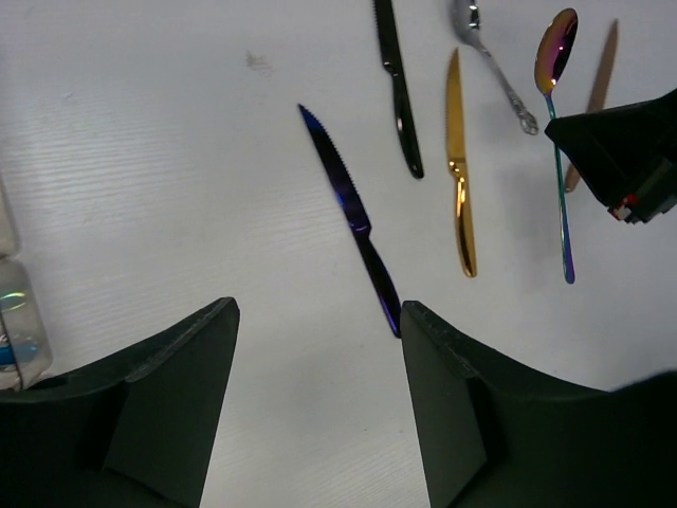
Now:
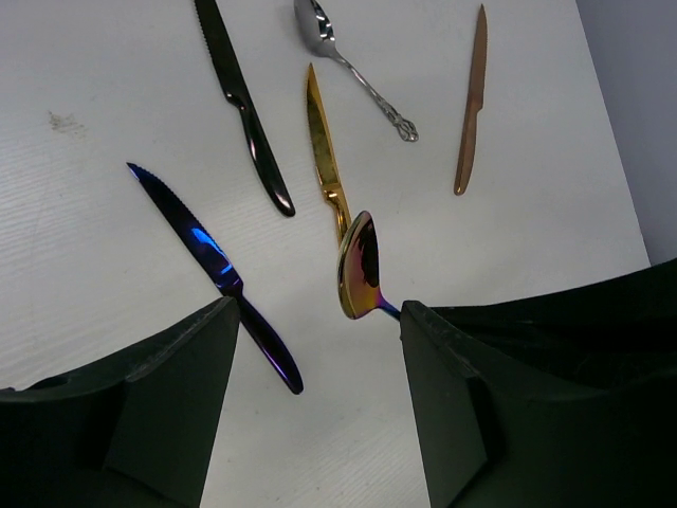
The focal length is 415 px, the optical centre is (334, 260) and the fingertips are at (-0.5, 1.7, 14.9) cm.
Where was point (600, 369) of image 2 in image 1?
out of view
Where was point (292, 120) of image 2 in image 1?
[434, 93]
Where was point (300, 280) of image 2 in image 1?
[419, 237]
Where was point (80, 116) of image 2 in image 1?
[270, 58]
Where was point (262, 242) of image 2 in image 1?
[393, 196]
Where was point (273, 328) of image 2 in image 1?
[389, 273]
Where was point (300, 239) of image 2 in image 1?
[424, 200]
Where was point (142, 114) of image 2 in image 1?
[316, 66]
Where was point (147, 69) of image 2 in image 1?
[326, 28]
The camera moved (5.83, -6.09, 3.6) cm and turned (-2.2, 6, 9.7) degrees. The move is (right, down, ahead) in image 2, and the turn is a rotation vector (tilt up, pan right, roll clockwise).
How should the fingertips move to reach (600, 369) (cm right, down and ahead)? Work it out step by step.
Same point in image 1: out of view, so can't triangulate
Estimated depth ≈ 13.5 cm
Right of the camera ≈ 8.8 cm
Down from the camera ≈ 3.6 cm
Offset = (right, down, depth) − fingertips = (8.8, 3.6, 13.5) − (-0.5, 1.7, 14.9) = (9.3, 1.9, -1.4) cm
Between the fingers? no
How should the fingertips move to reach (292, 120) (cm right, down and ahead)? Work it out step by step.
Same point in image 1: (434, 93)
Lens distortion: small
Without the rotation = (434, 93) rotated by (2.2, -6, -9.7) degrees = (360, 66)
Shift in x = 360 − 292 = 68 px
Pixels from centre = 360 − 334 = 26 px
Depth = (focal length × move right − pixels from centre × move ahead) ÷ shift = (415 × 5.83 − 26 × 3.6) ÷ 68 = (2419.45 − 93.6) ÷ 68 = 2325.85 ÷ 68 = 34.2 cm
Right of the camera = (x − centre x) × depth ÷ focal length = (292 − 334) × 34.2 ÷ 415 = -3.5 cm
Down from the camera = (y − centre y) × depth ÷ focal length = (120 − 260) × 34.2 ÷ 415 = -11.5 cm
Offset = (right, down, depth) − fingertips = (-3.5, -11.5, 34.2) − (-0.5, 1.7, 14.9) = (-3.0, -13.2, 19.3) cm
Between the fingers? no
